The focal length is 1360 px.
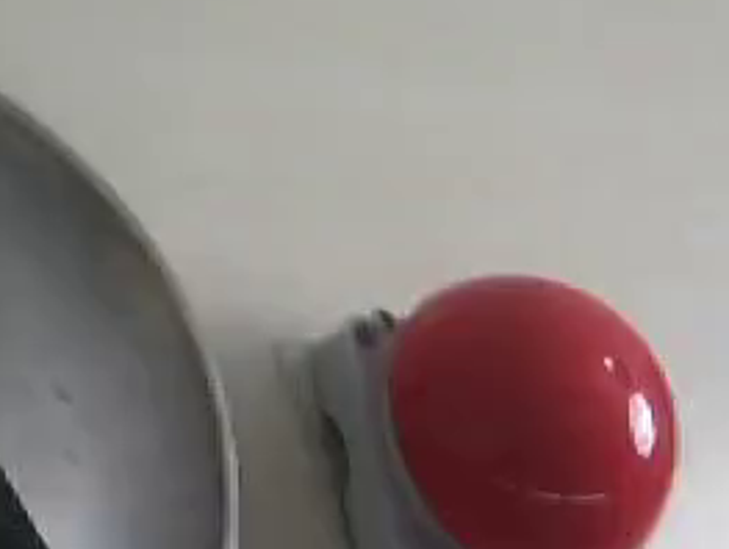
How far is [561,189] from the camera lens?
1.646 feet

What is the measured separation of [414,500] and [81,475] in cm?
8.6

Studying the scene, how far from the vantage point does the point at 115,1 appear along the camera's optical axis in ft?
1.378

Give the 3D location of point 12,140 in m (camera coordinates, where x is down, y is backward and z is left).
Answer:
(-0.034, -0.361, 0.091)

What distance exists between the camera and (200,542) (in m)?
0.339

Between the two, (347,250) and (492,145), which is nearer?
(347,250)

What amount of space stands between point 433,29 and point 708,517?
20.0 centimetres

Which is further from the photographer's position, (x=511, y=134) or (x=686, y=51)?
(x=686, y=51)

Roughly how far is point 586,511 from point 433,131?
17.0 cm

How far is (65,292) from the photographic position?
35.6 centimetres

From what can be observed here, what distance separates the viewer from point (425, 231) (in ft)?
1.482

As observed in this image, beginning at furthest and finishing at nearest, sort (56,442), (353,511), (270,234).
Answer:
(270,234), (353,511), (56,442)

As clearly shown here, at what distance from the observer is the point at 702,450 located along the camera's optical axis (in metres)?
0.484

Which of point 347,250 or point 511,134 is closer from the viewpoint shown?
point 347,250

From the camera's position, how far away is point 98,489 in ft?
1.112

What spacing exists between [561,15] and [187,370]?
0.264m

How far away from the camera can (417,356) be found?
0.363m

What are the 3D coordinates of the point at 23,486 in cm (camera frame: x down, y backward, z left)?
(5.1, -33.0, 8.2)

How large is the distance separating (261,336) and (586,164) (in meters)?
0.177

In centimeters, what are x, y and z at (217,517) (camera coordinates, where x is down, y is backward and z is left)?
(6.1, -34.2, 3.7)

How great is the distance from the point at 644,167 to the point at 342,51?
0.463 ft

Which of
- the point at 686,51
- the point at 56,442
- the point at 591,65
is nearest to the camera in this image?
the point at 56,442

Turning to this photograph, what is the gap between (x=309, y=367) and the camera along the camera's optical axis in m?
0.398
